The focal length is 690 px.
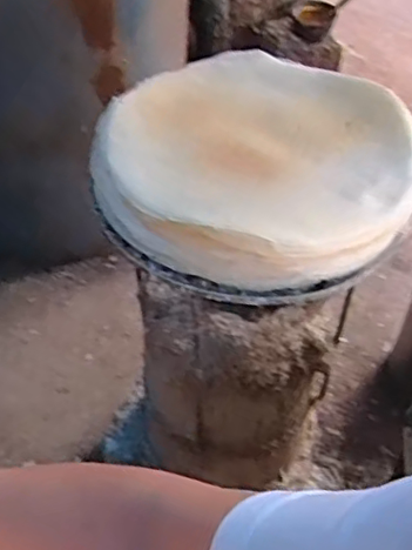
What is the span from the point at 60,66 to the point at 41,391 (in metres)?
0.735

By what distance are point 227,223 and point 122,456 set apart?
2.431ft

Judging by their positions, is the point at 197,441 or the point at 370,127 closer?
the point at 370,127

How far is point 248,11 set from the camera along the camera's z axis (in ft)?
6.659

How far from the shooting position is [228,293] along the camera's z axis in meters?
0.716

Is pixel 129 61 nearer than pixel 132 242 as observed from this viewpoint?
No

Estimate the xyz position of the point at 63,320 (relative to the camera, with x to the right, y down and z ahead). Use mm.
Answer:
(-353, 112, 1719)

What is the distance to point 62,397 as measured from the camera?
5.220 feet

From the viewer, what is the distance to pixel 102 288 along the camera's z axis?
5.871 feet

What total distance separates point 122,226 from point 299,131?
254 millimetres

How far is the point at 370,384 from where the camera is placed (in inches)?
62.91

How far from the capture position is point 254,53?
3.046 feet

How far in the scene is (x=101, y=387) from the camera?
64.37 inches

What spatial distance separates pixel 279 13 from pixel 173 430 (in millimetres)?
1344

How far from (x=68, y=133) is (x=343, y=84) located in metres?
0.872

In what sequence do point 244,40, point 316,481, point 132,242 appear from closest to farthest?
point 132,242
point 316,481
point 244,40

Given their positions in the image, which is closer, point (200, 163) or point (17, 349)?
point (200, 163)

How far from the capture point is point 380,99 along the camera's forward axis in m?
0.855

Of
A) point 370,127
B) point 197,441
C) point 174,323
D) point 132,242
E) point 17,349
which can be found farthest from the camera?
point 17,349

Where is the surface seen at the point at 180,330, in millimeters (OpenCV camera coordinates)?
(-35, 75, 940)

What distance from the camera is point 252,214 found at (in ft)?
2.301

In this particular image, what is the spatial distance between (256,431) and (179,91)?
506mm

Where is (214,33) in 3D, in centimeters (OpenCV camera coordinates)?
(2.7, -79.0, 222.2)
